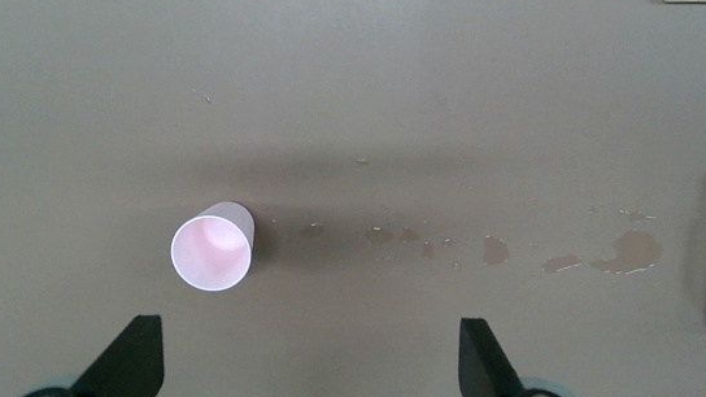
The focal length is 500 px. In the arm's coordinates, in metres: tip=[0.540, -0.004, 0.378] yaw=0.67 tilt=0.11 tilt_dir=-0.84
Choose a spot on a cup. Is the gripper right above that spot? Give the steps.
Cup: at (213, 244)
Spot straight below the gripper: (333, 125)
Error right in the picture ≈ -0.137 m
Error up in the picture ≈ -0.129 m
Picture right, in the arm's axes = (cos(yaw), sin(yaw)) = (cos(0.67), sin(0.67)) = (0.784, 0.621)
Picture up, in the arm's axes = (-sin(yaw), cos(yaw)) = (-0.621, 0.784)
Move = error right × picture right + error up × picture up = -0.137 × (0.784, 0.621) + (-0.129) × (-0.621, 0.784) = (-0.027, -0.186) m
Target = tip + move = (0.540, -0.004) + (-0.027, -0.186) = (0.513, -0.190) m
Distance to move = √((-0.027)² + (-0.186)²) = 0.188 m
Lined up (within 0.02 m)? 0.188 ≥ 0.02, so no
